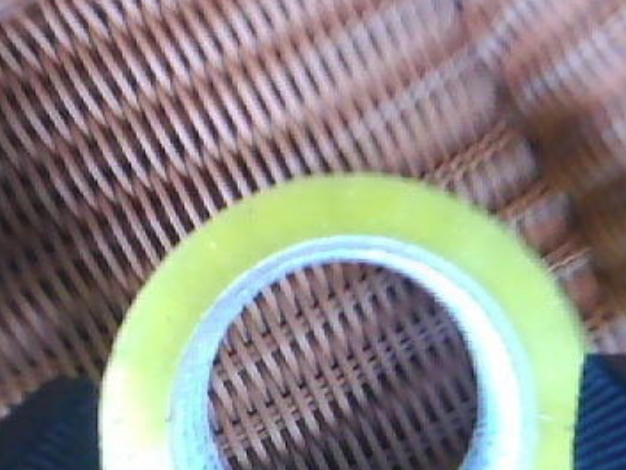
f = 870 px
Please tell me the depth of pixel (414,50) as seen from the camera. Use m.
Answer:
About 0.261 m
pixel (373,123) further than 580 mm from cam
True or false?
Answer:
False
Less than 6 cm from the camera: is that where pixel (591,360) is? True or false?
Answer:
False
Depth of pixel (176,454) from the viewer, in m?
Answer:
About 0.213 m
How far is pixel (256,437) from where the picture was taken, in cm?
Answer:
About 25.9 cm
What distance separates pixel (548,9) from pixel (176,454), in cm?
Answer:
About 14.7 cm
